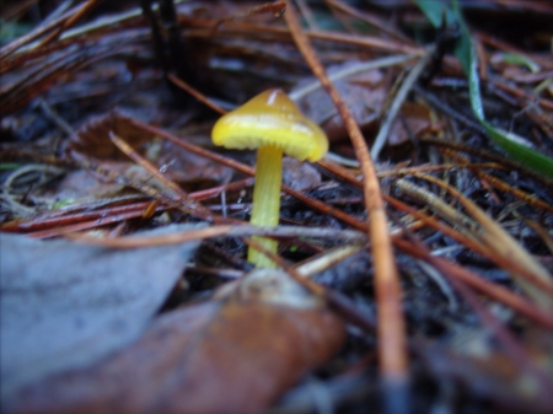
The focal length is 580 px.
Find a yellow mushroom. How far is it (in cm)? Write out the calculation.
Pixel: (270, 145)
Endpoints: (264, 267), (272, 90)
Apparent size = √((272 - 264)² + (267 - 90)²) = 177 px
Actual size ≈ 3.7 cm
Distance = focal length × actual size / apparent size = 580 × 3.7 / 177 = 12.1 cm
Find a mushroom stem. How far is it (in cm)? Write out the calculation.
Pixel: (266, 200)
Endpoints: (261, 267), (270, 145)
Apparent size = √((270 - 261)² + (267 - 145)²) = 122 px
Actual size ≈ 2.8 cm
Distance = focal length × actual size / apparent size = 580 × 2.8 / 122 = 13.3 cm
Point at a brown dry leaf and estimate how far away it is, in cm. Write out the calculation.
Pixel: (151, 150)
Endpoints: (76, 133), (230, 179)
Apparent size = √((230 - 76)² + (179 - 133)²) = 161 px
Actual size ≈ 5.1 cm
Distance = focal length × actual size / apparent size = 580 × 5.1 / 161 = 18.4 cm
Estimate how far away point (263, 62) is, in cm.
21.2
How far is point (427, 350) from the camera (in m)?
0.095
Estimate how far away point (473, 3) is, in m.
0.223
